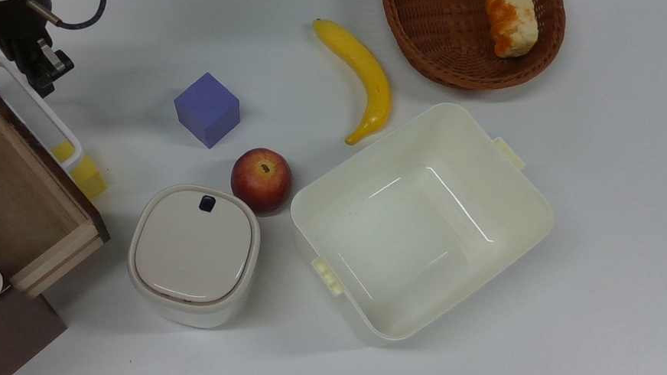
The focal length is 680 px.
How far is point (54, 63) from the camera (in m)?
0.69
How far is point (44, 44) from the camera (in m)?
0.68
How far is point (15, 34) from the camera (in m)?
0.65
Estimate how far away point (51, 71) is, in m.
0.68
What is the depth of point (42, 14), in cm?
65.5
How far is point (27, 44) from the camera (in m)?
0.68
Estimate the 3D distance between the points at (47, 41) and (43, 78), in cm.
4.6
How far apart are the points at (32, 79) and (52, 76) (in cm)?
7.3
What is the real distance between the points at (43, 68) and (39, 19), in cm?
5.8
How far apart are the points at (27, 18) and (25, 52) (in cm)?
6.0
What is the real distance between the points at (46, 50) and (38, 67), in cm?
6.3
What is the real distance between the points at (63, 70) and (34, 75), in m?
0.06
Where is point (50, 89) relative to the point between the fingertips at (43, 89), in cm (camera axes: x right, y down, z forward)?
1.2, 0.1, -1.3
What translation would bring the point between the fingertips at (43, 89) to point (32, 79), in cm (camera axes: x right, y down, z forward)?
0.1, -0.8, -3.9
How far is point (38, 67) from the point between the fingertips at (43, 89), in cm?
5.0
